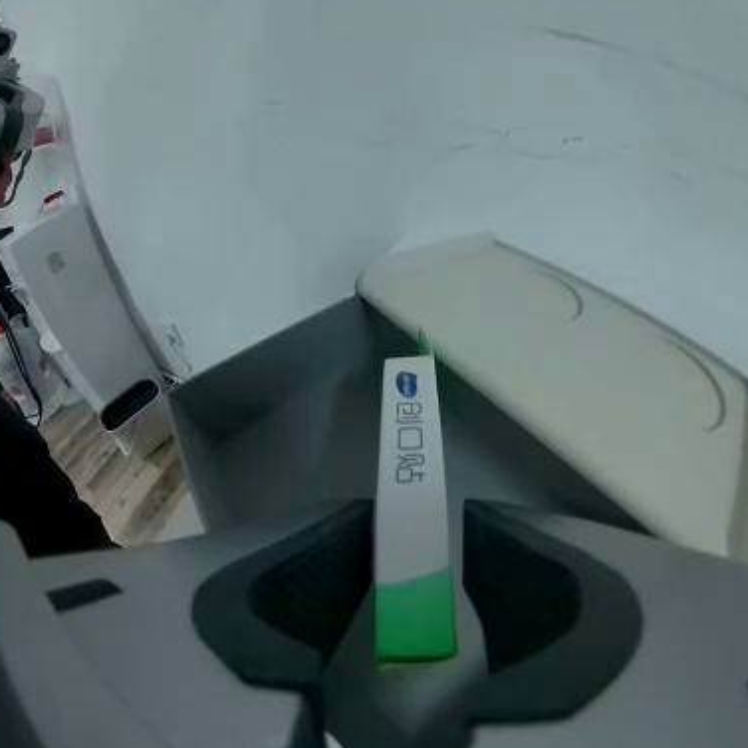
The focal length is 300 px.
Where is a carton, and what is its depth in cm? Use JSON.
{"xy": [413, 487], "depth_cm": 9.9}
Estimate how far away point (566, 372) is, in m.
0.14
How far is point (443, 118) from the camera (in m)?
0.33
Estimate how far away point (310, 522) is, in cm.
7.9
